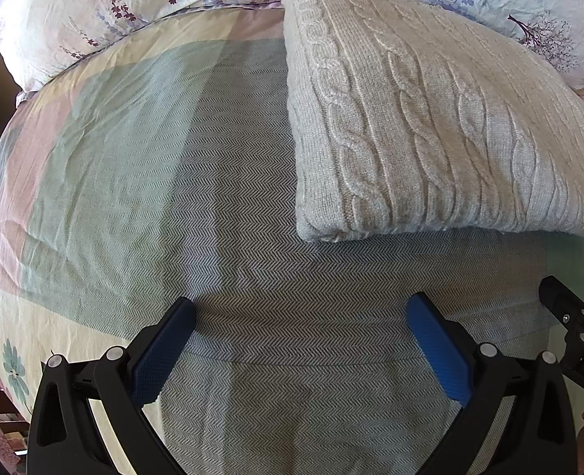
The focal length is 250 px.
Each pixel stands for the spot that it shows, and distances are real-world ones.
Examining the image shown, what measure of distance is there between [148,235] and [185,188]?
0.033 m

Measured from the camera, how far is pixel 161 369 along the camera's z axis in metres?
0.072

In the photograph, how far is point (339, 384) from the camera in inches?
3.77

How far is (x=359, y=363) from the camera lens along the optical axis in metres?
0.098

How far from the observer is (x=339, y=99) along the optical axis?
0.086 m

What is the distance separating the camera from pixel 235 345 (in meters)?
0.103

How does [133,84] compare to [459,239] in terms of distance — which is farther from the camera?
[133,84]

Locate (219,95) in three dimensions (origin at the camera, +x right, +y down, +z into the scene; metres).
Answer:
(-0.050, -0.096, 0.148)

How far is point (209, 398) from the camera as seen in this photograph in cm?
9.6

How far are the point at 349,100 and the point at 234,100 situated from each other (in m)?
0.092

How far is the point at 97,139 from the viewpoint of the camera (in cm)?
14.9

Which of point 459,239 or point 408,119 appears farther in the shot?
point 459,239

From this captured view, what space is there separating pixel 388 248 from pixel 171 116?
0.158 meters

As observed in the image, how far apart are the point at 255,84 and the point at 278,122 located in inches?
1.66

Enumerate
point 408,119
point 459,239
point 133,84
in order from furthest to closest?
1. point 133,84
2. point 459,239
3. point 408,119

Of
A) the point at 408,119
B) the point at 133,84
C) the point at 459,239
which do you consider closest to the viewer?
the point at 408,119

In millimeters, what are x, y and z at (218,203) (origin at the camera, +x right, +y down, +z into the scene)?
(-37, -17, 124)

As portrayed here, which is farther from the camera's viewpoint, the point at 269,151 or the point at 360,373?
the point at 269,151

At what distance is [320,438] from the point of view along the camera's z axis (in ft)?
0.287

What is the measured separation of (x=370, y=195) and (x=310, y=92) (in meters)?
0.049

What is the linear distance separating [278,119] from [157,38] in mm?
204

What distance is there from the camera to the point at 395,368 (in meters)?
0.096

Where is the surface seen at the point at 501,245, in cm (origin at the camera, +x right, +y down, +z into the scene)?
(11.8, 0.6, 10.7)
